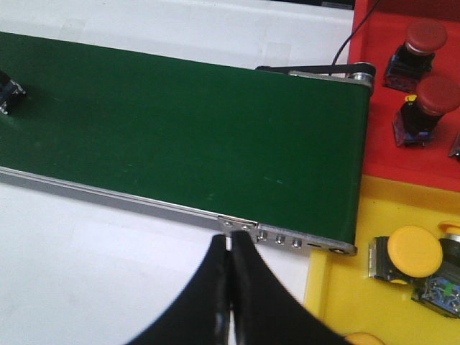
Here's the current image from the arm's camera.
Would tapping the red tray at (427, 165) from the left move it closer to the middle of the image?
no
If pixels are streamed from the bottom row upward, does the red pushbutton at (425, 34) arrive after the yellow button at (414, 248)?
yes
